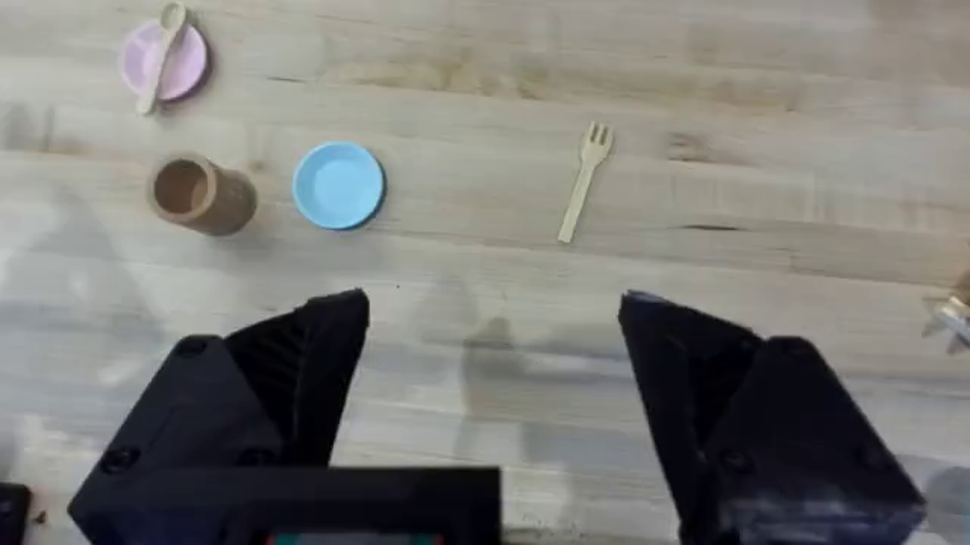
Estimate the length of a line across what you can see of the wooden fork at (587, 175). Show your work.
Physical size ≈ 10.7 cm
Endpoints: (571, 240), (601, 124)
Apparent size = sqrt((601 - 571)^2 + (240 - 124)^2) = 120 px
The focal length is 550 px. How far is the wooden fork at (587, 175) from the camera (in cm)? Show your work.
Depth = focal length * physical size / apparent size = 550 * 10.7 / 120 = 49.0 cm
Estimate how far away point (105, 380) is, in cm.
47.6
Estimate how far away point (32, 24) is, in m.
0.52
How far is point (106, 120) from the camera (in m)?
0.51
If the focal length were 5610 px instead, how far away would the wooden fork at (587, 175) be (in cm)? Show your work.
Depth = focal length * physical size / apparent size = 5610 * 10.7 / 120 = 500.2 cm
